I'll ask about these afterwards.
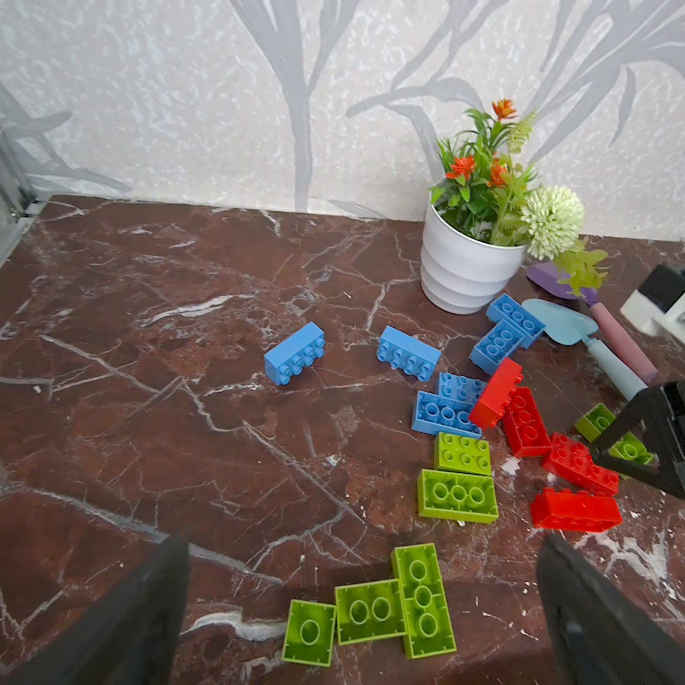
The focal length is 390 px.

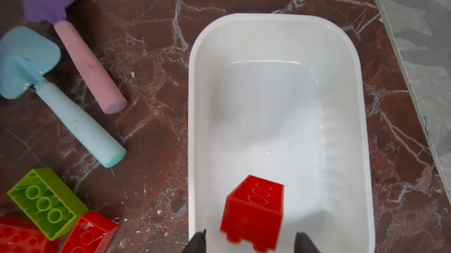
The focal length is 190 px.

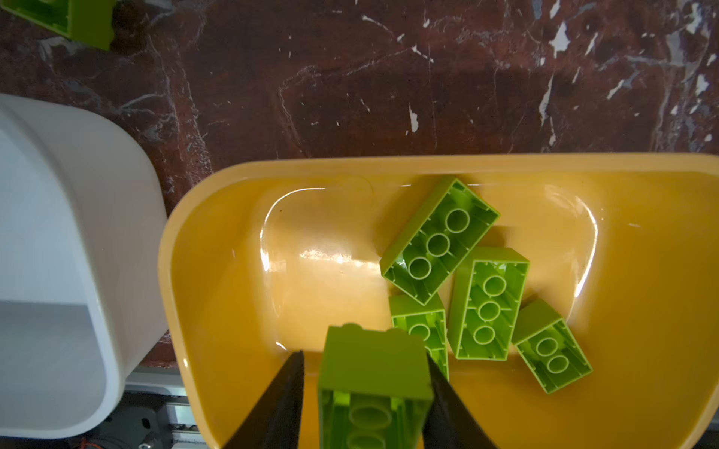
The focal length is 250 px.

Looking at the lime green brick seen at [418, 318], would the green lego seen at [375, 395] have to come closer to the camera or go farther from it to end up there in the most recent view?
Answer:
Farther
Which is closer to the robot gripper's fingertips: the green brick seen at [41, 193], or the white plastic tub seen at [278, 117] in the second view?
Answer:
The white plastic tub
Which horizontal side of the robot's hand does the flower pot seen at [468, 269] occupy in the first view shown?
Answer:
Right
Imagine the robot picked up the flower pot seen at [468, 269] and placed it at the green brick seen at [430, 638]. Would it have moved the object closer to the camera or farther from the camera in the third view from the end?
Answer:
Closer
